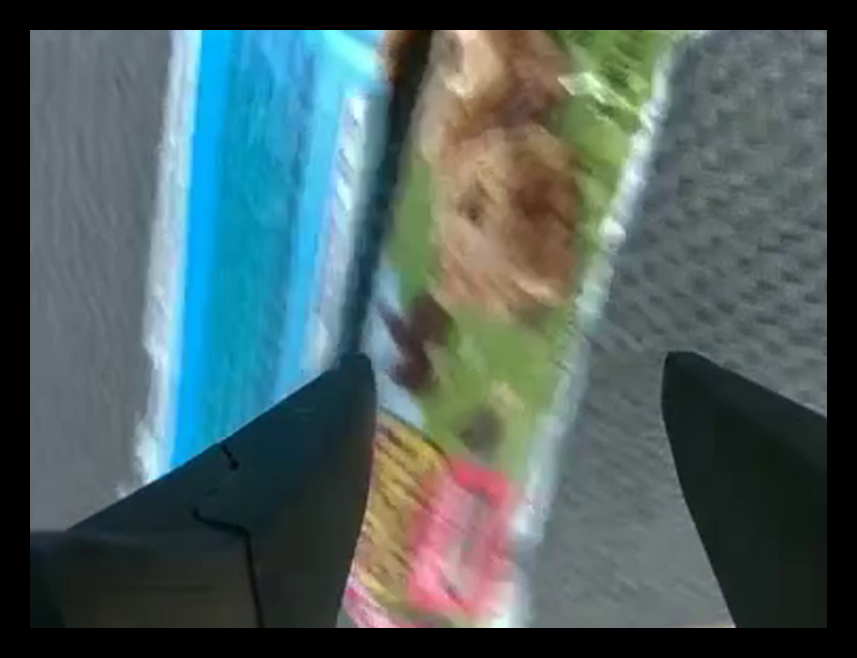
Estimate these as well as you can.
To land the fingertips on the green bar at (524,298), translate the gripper 0 cm left, 2 cm up and 1 cm back.
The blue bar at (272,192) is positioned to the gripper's left.
